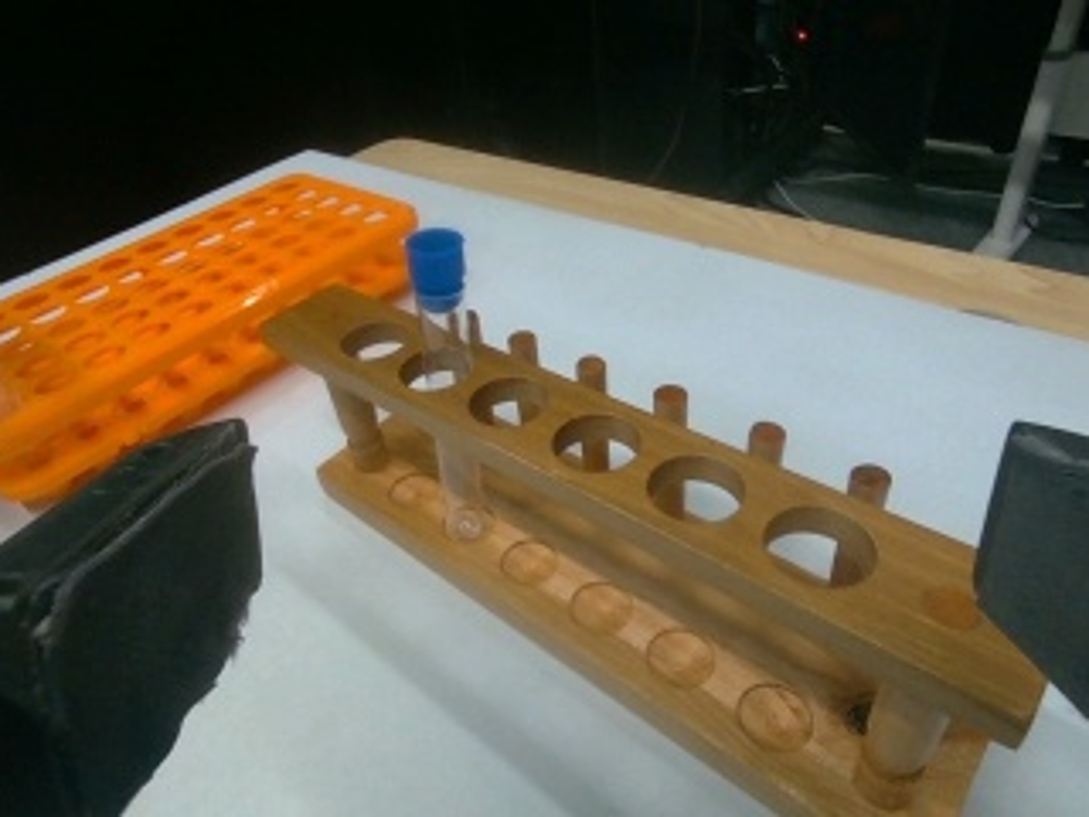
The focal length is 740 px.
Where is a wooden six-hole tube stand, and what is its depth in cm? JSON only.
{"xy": [923, 689], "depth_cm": 13.4}
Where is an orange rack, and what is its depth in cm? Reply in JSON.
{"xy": [127, 348], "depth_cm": 32.9}
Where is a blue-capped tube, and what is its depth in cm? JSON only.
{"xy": [433, 246], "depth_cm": 19.9}
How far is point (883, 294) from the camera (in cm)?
37.9
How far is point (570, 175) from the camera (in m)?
0.59
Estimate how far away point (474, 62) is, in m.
1.69
